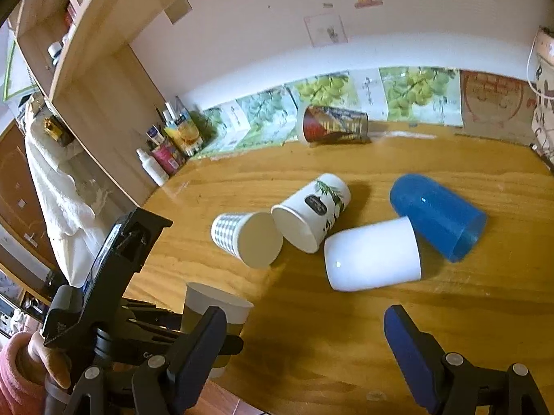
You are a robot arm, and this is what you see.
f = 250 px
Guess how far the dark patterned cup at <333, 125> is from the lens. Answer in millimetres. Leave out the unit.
379

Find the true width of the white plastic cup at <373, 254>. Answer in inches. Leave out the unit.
2.4

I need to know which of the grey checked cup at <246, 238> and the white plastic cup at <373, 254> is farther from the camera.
grey checked cup

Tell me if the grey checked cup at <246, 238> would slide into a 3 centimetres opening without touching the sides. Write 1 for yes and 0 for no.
0

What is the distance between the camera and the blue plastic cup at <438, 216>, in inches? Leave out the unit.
8.3

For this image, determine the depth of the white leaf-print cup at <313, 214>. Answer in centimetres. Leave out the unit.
26.7

